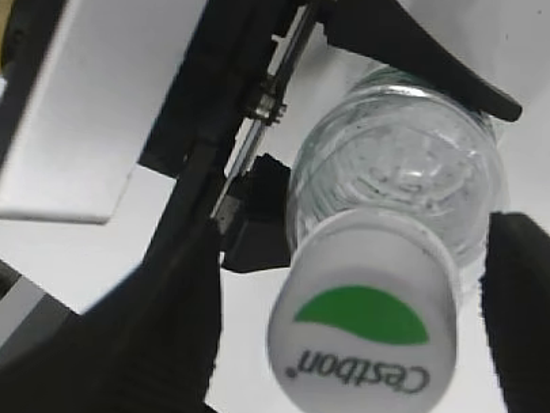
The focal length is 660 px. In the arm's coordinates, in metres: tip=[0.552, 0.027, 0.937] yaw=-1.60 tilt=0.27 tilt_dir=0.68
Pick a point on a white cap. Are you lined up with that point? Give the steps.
White cap: at (361, 340)
Going straight down, the gripper lands at: (354, 265)
Offset right in the image ≈ 0.004 m
Offset up in the image ≈ -0.005 m
Image right, in the arm's axes = (cos(yaw), sin(yaw)) = (cos(-1.60), sin(-1.60)) = (-0.029, -1.000)
Image up, in the arm's axes = (-sin(yaw), cos(yaw)) = (1.000, -0.029)
Move = offset right × image right + offset up × image up = 0.004 × (-0.029, -1.000) + (-0.005) × (1.000, -0.029) = (-0.005, -0.004) m
New position = tip + move = (0.552, 0.027) + (-0.005, -0.004) = (0.547, 0.023) m
Distance to move = √((-0.005)² + (-0.004)²) = 0.006 m
Lined up (within 0.02 m)? 0.006 < 0.02, so yes
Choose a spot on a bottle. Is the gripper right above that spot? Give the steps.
Bottle: at (394, 192)
Going straight down, the gripper lands at: (354, 265)
Offset right in the image ≈ 0.004 m
Offset up in the image ≈ 0.001 m
Image right, in the arm's axes = (cos(yaw), sin(yaw)) = (cos(-1.60), sin(-1.60)) = (-0.029, -1.000)
Image up, in the arm's axes = (-sin(yaw), cos(yaw)) = (1.000, -0.029)
Move = offset right × image right + offset up × image up = 0.004 × (-0.029, -1.000) + 0.001 × (1.000, -0.029) = (0.001, -0.004) m
New position = tip + move = (0.552, 0.027) + (0.001, -0.004) = (0.553, 0.023) m
Distance to move = √(0.001² + (-0.004)²) = 0.004 m
Lined up (within 0.02 m)? 0.004 < 0.02, so yes
